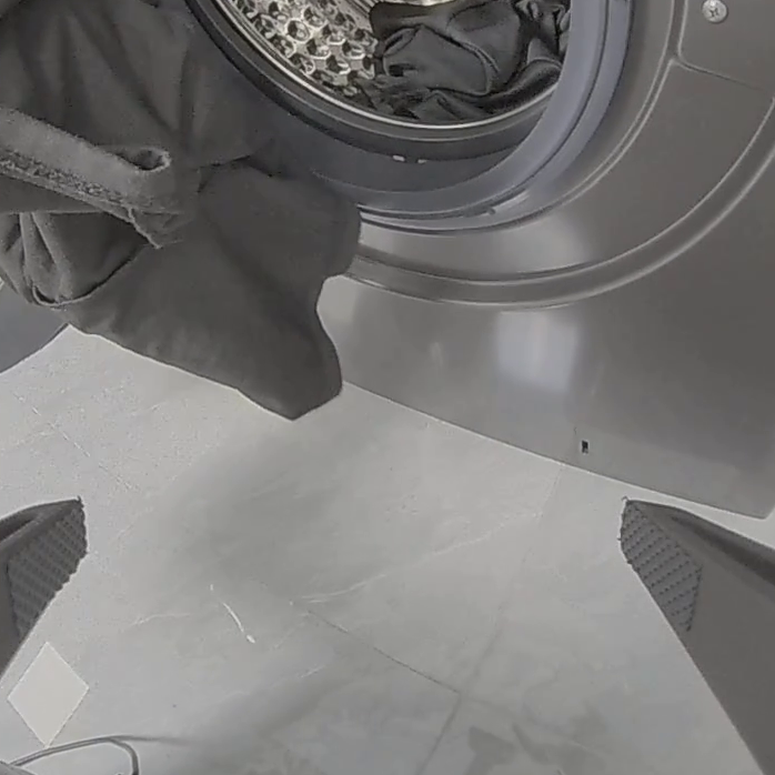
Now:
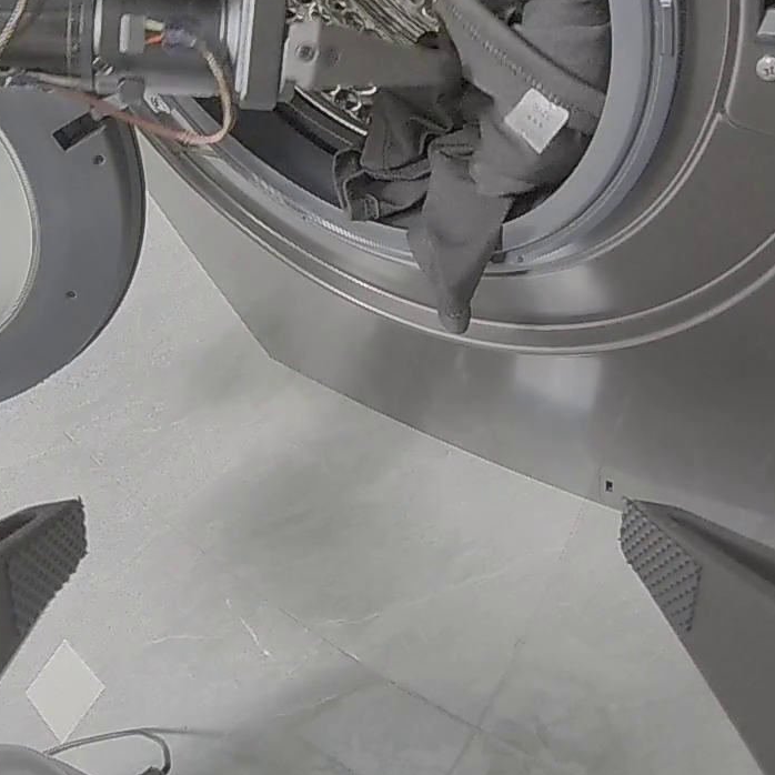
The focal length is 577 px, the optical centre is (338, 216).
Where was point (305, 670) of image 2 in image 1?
[292, 642]
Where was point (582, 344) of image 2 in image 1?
[553, 296]
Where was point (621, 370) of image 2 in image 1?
[591, 321]
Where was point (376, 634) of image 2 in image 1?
[361, 603]
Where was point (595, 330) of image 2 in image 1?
[565, 281]
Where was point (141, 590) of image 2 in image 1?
[125, 571]
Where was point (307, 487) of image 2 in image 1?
[288, 463]
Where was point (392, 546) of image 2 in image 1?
[374, 517]
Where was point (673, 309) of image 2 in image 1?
[638, 254]
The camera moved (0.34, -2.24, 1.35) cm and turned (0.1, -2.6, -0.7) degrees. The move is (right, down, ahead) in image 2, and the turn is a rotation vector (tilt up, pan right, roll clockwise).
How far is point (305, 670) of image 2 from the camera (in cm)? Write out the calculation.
Same point in image 1: (292, 642)
Lens distortion: too large to triangulate
Estimated depth ≈ 44.3 cm
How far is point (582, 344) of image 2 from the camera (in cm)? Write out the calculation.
Same point in image 1: (553, 296)
Lens distortion: too large to triangulate
Estimated depth ≈ 30.7 cm
